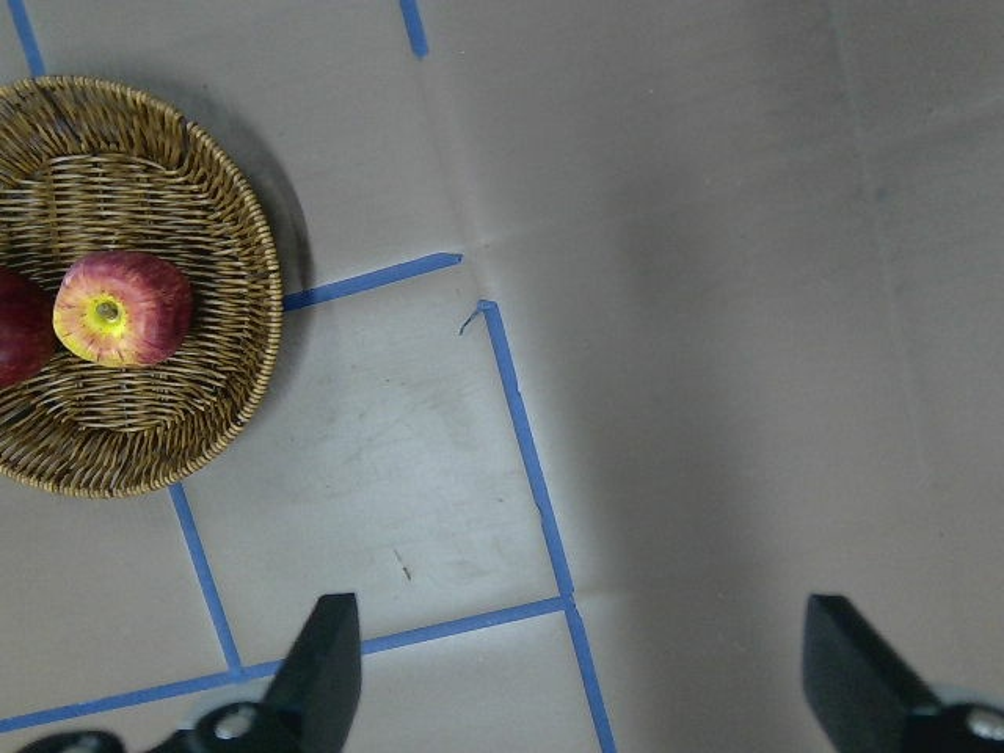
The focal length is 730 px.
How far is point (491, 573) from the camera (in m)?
0.481
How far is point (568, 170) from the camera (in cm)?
44.5
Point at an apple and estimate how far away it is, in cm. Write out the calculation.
Location: (123, 301)
Edge pixels: (122, 251), (122, 366)
Apparent span = 366 - 251 = 115 px
True span: about 6.4 cm
Depth = focal length * true span / apparent span = 730 * 6.4 / 115 = 40.6 cm
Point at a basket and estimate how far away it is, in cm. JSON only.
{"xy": [105, 168], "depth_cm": 45.5}
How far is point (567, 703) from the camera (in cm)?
49.0
